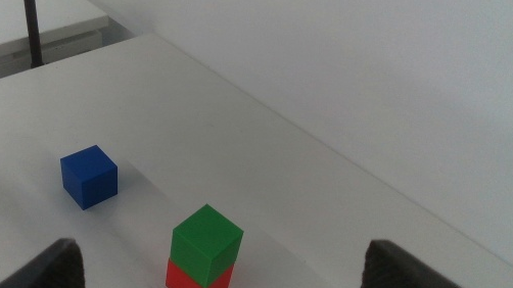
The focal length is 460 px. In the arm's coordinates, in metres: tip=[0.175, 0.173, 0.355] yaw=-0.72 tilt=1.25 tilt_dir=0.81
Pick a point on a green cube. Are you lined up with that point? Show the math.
Green cube: pixel (206, 237)
Where the gripper would land if lowered vertically: below the picture
Gap right in the picture ~ 0.033 m
Gap up in the picture ~ 0.220 m
Picture right, in the arm's axes = (cos(yaw), sin(yaw)) = (cos(-0.72), sin(-0.72)) = (0.752, -0.659)
Picture up, in the arm's axes = (-sin(yaw), cos(yaw)) = (0.659, 0.752)
Move = gap right * picture right + gap up * picture up = 0.033 * (0.752, -0.659) + 0.220 * (0.659, 0.752) = (0.170, 0.144) m
Goal = tip + move = (0.175, 0.173) + (0.170, 0.144) = (0.345, 0.317) m
Distance to move = sqrt(0.170**2 + 0.144**2) = 0.223 m
Lined up (within 0.02 m)? 0.223 >= 0.02, so no
